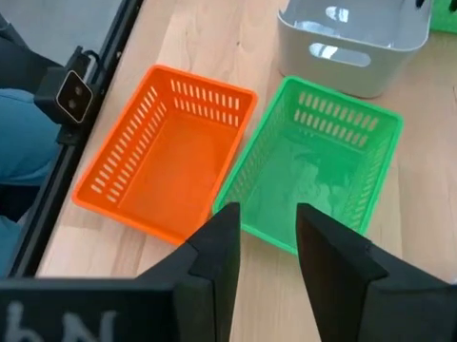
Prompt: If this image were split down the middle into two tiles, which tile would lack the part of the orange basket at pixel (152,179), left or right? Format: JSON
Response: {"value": "right"}

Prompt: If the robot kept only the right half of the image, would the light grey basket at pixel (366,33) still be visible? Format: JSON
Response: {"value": "yes"}

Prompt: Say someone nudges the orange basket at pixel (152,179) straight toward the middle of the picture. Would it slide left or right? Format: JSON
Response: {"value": "right"}

